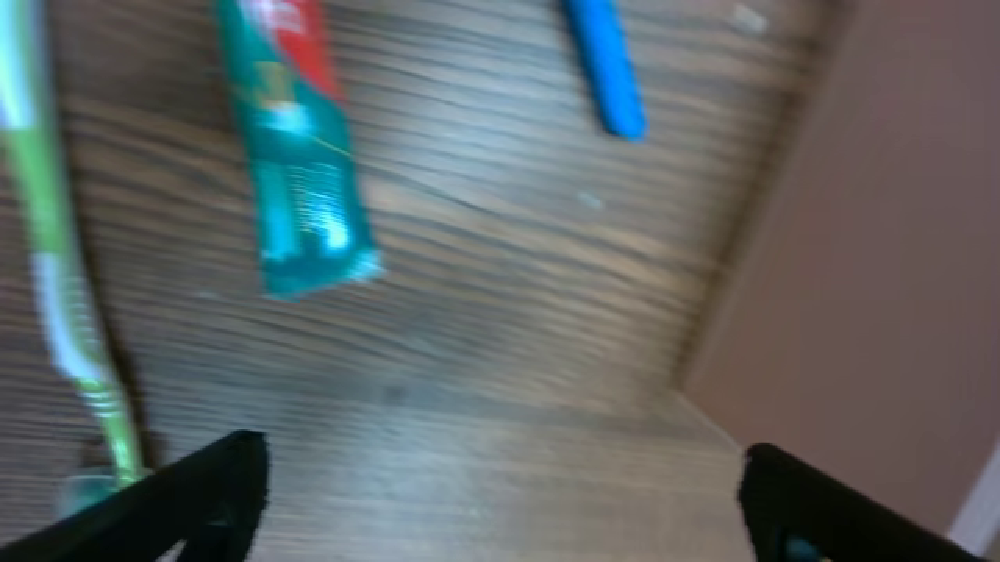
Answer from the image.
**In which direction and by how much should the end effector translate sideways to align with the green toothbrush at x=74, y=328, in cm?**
For the green toothbrush at x=74, y=328: 12.1 cm to the left.

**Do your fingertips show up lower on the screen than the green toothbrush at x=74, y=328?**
Yes.

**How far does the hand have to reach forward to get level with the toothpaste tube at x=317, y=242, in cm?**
About 6.7 cm along the axis.

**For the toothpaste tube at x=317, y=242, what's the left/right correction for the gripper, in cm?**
That's 5.3 cm to the left.

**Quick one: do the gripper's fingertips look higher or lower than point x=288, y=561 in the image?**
In the image, the gripper's fingertips appear higher than point x=288, y=561.

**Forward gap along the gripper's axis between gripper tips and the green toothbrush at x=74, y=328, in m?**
That'd be 0.051 m.

